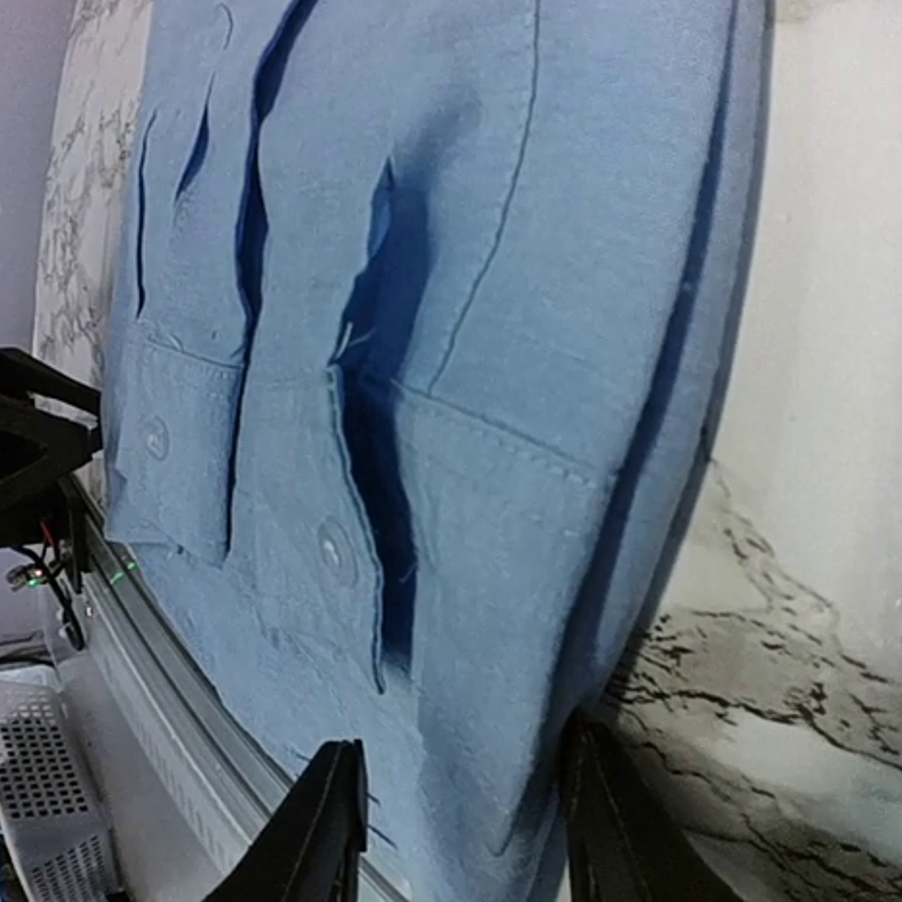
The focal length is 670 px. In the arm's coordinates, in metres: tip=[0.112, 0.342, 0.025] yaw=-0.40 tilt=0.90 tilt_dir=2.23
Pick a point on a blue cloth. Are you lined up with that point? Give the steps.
Blue cloth: pixel (432, 254)
Where the gripper would land if it went straight down: (493, 754)
Offset right in the picture ≈ -0.016 m
Offset up in the picture ≈ 0.080 m
Picture right, in the arm's axes = (cos(yaw), sin(yaw)) = (cos(-0.40), sin(-0.40)) = (0.921, -0.389)
Picture up, in the arm's axes = (-sin(yaw), cos(yaw)) = (0.389, 0.921)
Move = offset right × picture right + offset up × picture up = -0.016 × (0.921, -0.389) + 0.080 × (0.389, 0.921) = (0.016, 0.080) m
Target = tip + move = (0.112, 0.342) + (0.016, 0.080) = (0.128, 0.422) m
Distance to move = √(0.016² + 0.080²) = 0.082 m
Lined up (within 0.02 m)? 0.082 ≥ 0.02, so no
